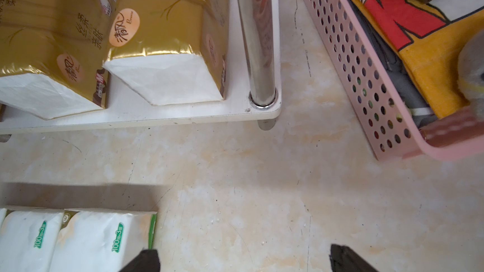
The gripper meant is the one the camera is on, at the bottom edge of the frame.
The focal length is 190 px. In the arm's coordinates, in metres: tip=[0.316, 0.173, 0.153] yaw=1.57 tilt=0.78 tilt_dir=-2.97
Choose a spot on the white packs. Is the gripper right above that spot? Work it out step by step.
White packs: pixel (89, 252)
Spot straight below the gripper: (263, 238)
Error right in the image ≈ -0.181 m
Error up in the image ≈ -0.012 m
Image right, in the arm's axes = (cos(yaw), sin(yaw)) = (cos(1.57), sin(1.57)) = (0.001, 1.000)
Image up, in the arm's axes = (-sin(yaw), cos(yaw)) = (-1.000, 0.001)
Move = error right × image right + error up × image up = -0.181 × (0.001, 1.000) + (-0.012) × (-1.000, 0.001) = (0.012, -0.181) m
Target = tip + move = (0.316, 0.173) + (0.012, -0.181) = (0.328, -0.008) m
Length of the move = √(0.012² + (-0.181)²) = 0.181 m
Lined up (within 0.02 m)? 0.181 ≥ 0.02, so no
